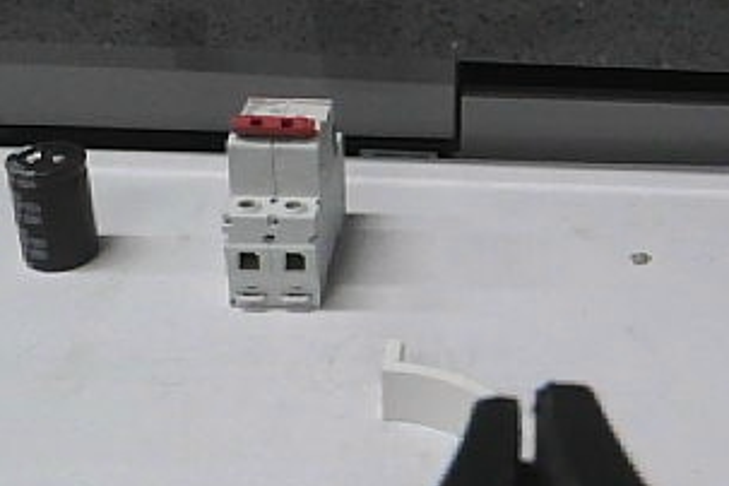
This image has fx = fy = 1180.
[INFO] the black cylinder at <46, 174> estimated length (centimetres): 5.3
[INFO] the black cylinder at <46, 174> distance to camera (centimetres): 47.0
